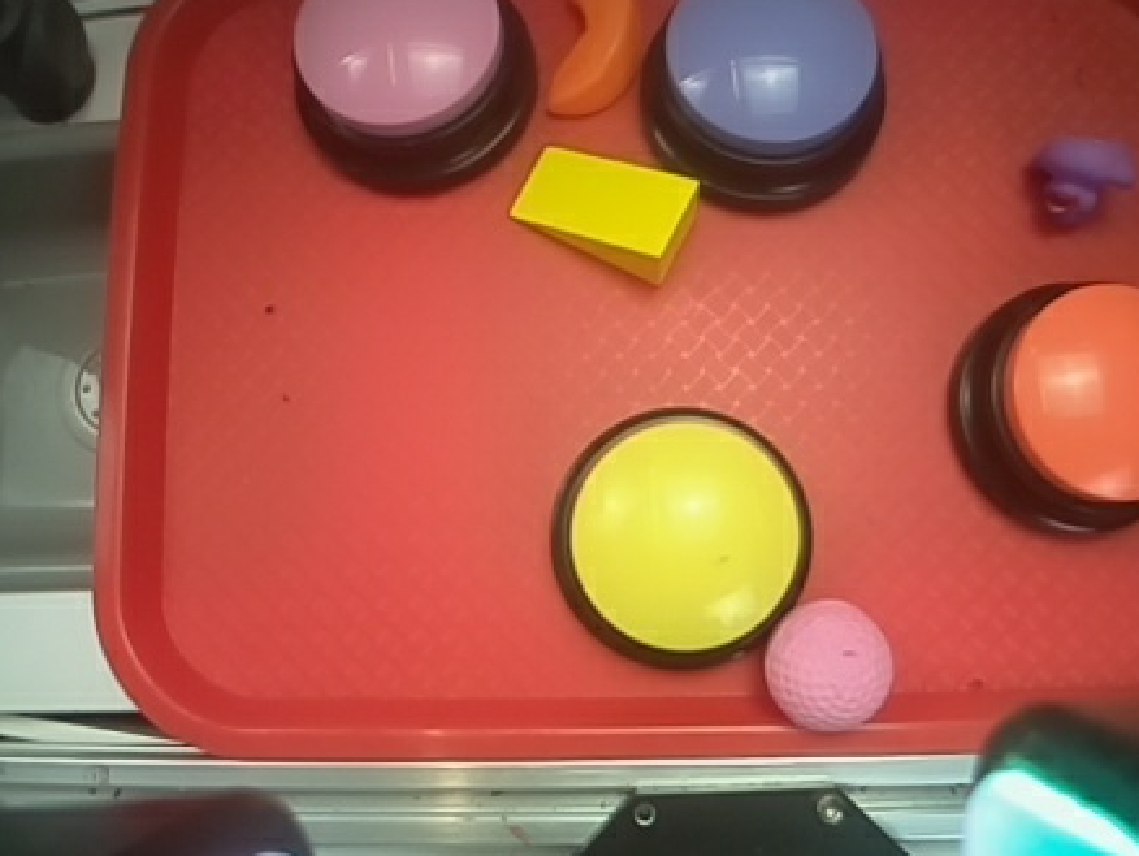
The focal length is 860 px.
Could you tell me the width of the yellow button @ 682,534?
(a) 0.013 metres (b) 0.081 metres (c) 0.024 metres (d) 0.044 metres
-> (b) 0.081 metres
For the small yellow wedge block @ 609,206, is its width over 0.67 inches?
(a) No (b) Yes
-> (b) Yes
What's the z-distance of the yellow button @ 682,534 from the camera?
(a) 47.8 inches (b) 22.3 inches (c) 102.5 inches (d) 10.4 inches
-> (d) 10.4 inches
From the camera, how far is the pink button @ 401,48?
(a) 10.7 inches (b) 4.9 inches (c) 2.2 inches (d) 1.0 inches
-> (a) 10.7 inches
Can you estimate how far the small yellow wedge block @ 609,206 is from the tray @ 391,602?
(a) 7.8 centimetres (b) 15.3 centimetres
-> (b) 15.3 centimetres
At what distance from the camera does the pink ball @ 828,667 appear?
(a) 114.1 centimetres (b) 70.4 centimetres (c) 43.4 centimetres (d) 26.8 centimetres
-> (d) 26.8 centimetres
